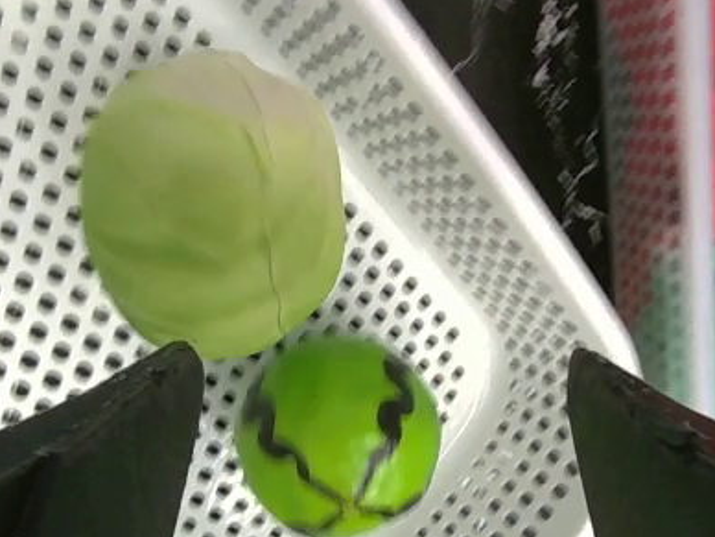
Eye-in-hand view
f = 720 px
Operator: Split the photo with one vertical cut so the pale cabbage ball at pixel (214, 205) and the bright green ball at pixel (341, 434) land in different parts: is the pale cabbage ball at pixel (214, 205) in the right or left part?
Robot: Left.
Operator: If this photo were rotated 180 degrees, which side of the bright green ball at pixel (341, 434) would the pale cabbage ball at pixel (214, 205) be on: left or right?
Robot: Right.
Operator: If a printer prints this photo starting from its bottom edge, which of the bright green ball at pixel (341, 434) or the pale cabbage ball at pixel (214, 205) gets printed first?
Robot: The bright green ball.
